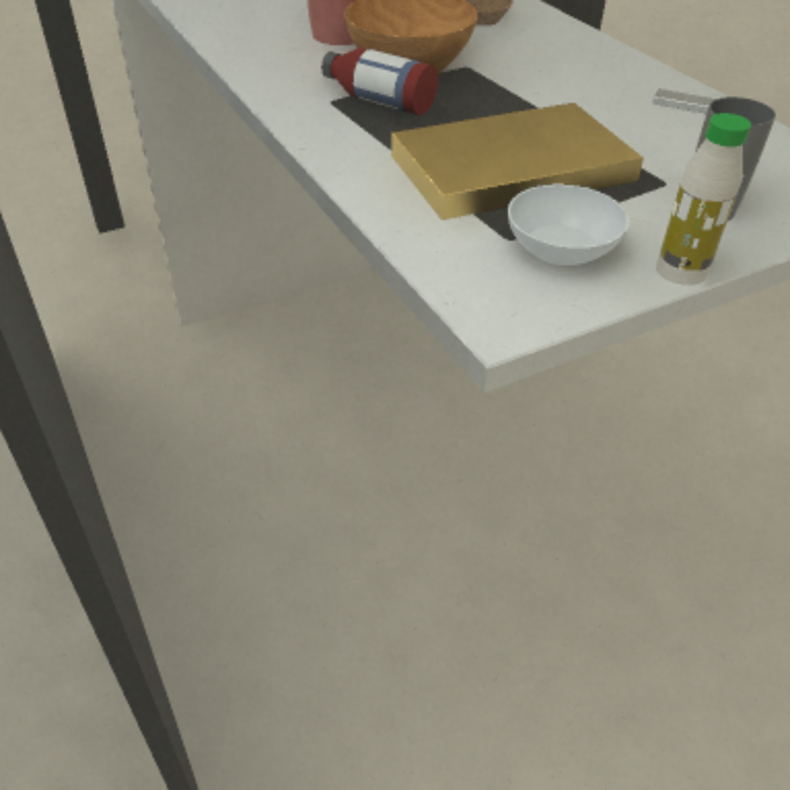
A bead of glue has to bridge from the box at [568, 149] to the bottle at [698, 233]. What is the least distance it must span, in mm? about 125 millimetres
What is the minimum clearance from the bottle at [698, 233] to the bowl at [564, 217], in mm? about 32 millimetres
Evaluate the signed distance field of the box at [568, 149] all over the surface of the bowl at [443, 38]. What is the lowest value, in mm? about 150 millimetres
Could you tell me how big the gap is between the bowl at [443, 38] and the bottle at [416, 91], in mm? about 13 millimetres
